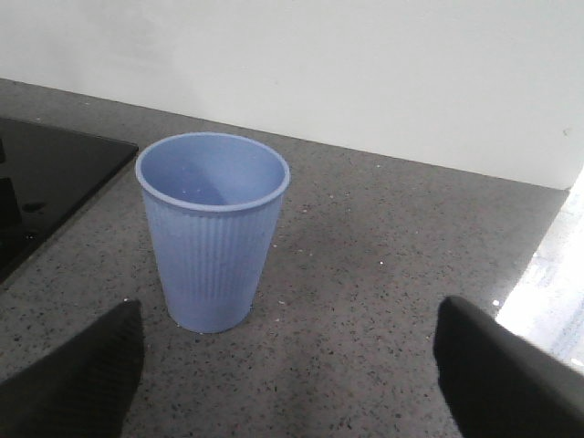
gripper lateral delta to the light blue ribbed plastic cup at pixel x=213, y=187	2 inches left
the light blue ribbed plastic cup forward separation from the fingertips along the gripper's axis	7 inches
